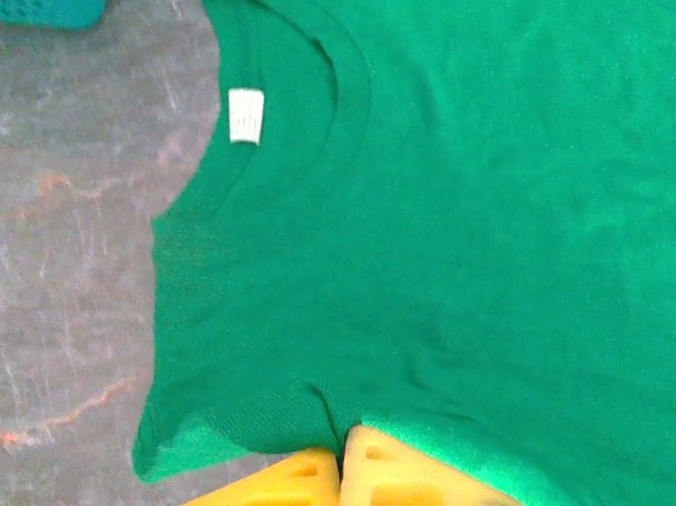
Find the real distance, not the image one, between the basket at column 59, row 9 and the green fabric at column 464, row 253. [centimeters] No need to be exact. Approx. 28 cm
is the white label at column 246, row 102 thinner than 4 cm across Yes
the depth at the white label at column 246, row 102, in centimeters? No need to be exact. Approx. 28 cm
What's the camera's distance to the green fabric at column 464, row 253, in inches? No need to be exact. Approx. 10 in
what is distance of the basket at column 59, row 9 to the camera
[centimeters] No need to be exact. Approx. 28 cm
